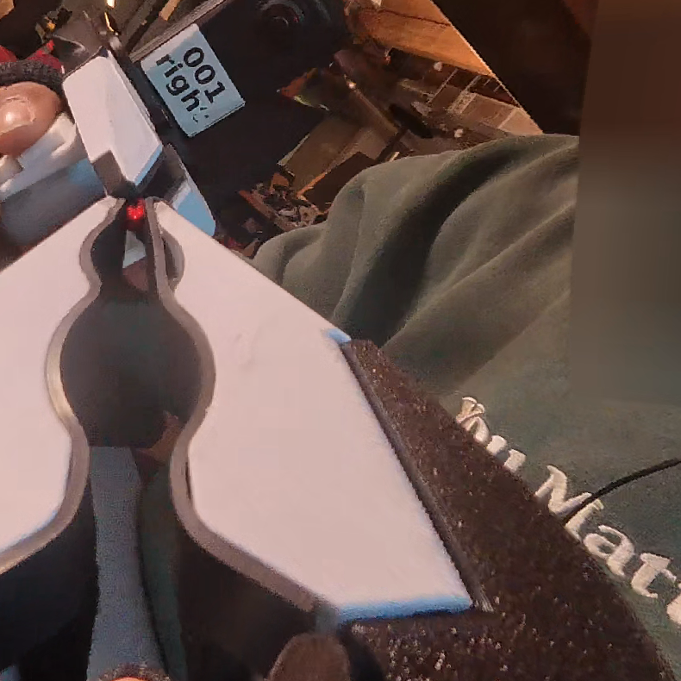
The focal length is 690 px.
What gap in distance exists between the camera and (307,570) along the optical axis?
7.1 centimetres

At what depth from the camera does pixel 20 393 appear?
81mm

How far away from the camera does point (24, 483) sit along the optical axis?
0.232 feet

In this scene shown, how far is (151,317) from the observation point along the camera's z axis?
36.5 centimetres

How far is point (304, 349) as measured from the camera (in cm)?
9.8

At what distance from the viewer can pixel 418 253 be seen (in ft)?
1.325

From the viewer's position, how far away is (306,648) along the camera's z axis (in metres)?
0.064

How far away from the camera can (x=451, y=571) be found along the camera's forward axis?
0.075 metres
